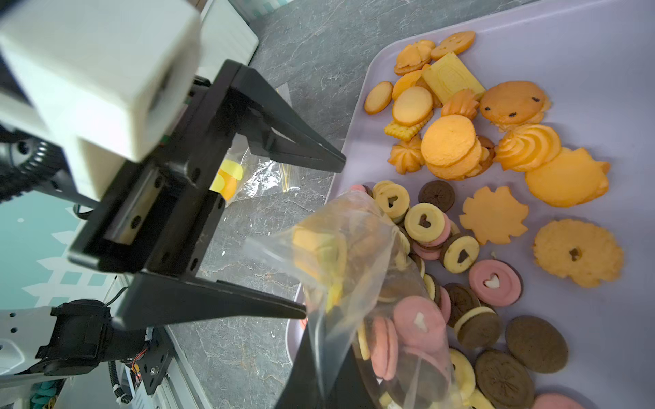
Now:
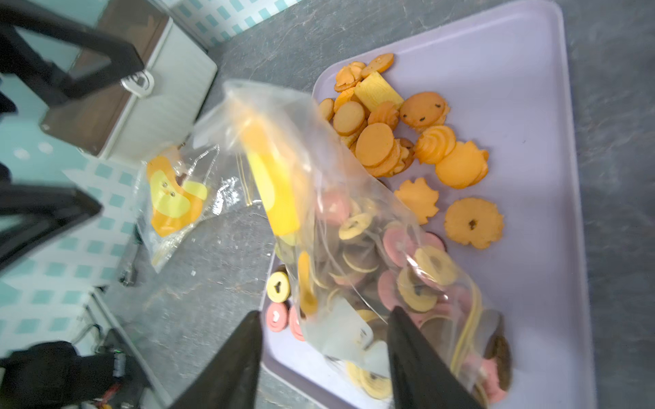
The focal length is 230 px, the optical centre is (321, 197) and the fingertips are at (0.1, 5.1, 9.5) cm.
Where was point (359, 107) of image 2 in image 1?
[426, 94]
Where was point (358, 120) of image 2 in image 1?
[424, 110]
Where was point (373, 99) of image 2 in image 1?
[445, 85]
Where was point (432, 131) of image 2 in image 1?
[528, 130]
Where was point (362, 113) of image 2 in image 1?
[430, 102]
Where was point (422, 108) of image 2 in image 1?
[514, 102]
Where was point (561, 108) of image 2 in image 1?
out of view
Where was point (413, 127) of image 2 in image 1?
[497, 124]
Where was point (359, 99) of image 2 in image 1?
[427, 84]
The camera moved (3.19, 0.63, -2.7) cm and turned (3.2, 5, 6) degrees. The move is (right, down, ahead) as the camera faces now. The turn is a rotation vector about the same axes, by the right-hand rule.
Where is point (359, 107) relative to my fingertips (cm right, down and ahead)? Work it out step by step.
Same point in image 1: (426, 94)
Lens distortion: small
Corrected for the turn = (426, 94) rotated by (-3.2, -5, -6) degrees = (391, 103)
Disparity in x = 391 - 359 = 32 px
Pixels from centre = 391 - 321 = 70 px
Depth = (focal length * move right - pixels from centre * move ahead) / disparity = (230 * 3.19 - 70 * (-2.7)) / 32 = (733.7 - (-189)) / 32 = 922.7 / 32 = 28.8 cm
Right of the camera ≈ 4.7 cm
Down from the camera ≈ -10.5 cm
Offset = (right, down, depth) - fingertips = (4.7, -10.5, 28.8) - (0.1, 5.1, 9.5) = (4.6, -15.6, 19.3) cm
If I closed now, would that point be between the fingertips? no
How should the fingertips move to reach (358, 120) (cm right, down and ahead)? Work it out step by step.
Same point in image 1: (424, 110)
Lens distortion: small
Corrected for the turn = (424, 110) rotated by (-3.2, -5, -6) degrees = (391, 118)
Disparity in x = 391 - 358 = 33 px
Pixels from centre = 391 - 321 = 70 px
Depth = (focal length * move right - pixels from centre * move ahead) / disparity = (230 * 3.19 - 70 * (-2.7)) / 33 = (733.7 - (-189)) / 33 = 922.7 / 33 = 28.0 cm
Right of the camera ≈ 4.5 cm
Down from the camera ≈ -8.8 cm
Offset = (right, down, depth) - fingertips = (4.5, -8.8, 28.0) - (0.1, 5.1, 9.5) = (4.4, -13.9, 18.5) cm
If I closed now, would that point be between the fingertips? no
